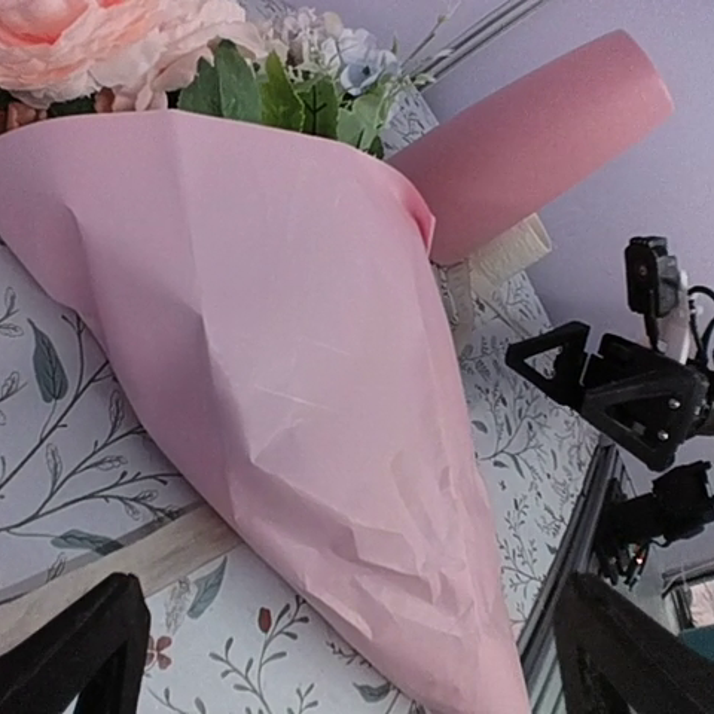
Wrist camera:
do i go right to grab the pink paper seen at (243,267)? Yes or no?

no

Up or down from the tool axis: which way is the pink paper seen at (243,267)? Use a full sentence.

For pointing at the pink paper seen at (243,267), the required vertical shift in the end effector's frame is up.

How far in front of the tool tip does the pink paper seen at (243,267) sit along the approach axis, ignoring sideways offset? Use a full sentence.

Measured along the approach axis, the fingertips are short of the pink paper seen at (243,267) by 0.104 meters.

